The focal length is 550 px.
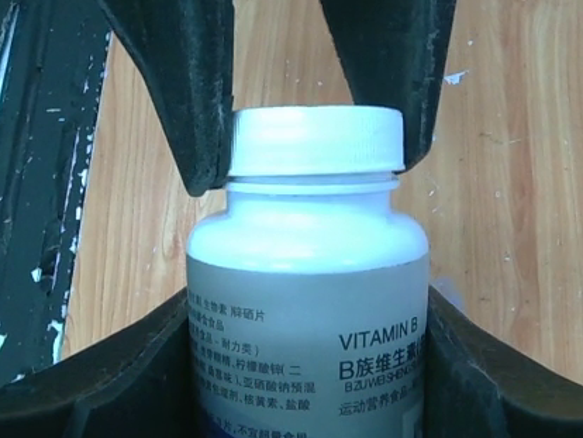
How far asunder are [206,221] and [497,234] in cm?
25.1

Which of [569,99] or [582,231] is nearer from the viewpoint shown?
[582,231]

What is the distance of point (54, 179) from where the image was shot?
348mm

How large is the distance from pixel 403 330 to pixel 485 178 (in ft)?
0.825

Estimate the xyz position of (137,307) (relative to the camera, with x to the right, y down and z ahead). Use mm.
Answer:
(-88, 51, 323)

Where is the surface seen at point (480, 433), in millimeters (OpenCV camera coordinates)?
(25, 29, 71)

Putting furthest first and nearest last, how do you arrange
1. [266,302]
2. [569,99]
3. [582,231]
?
[569,99]
[582,231]
[266,302]

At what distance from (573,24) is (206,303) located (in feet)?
1.151

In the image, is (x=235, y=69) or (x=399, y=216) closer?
(x=399, y=216)

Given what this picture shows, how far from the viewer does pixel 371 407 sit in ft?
0.317

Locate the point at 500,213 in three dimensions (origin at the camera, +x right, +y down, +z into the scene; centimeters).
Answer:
(12.6, -0.3, 32.1)

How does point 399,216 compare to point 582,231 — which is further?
point 582,231

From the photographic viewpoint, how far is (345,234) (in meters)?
0.096

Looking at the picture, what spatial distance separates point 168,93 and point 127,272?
0.798 feet

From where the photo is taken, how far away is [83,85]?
14.27 inches

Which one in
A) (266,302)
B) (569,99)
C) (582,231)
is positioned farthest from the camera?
(569,99)

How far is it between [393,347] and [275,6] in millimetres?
317

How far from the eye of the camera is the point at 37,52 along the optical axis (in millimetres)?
370

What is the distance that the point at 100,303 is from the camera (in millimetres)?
326

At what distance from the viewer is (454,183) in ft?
1.075

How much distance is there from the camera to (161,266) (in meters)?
0.328

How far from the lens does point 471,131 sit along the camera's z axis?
335 millimetres

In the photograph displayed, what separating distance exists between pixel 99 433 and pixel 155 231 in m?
0.264
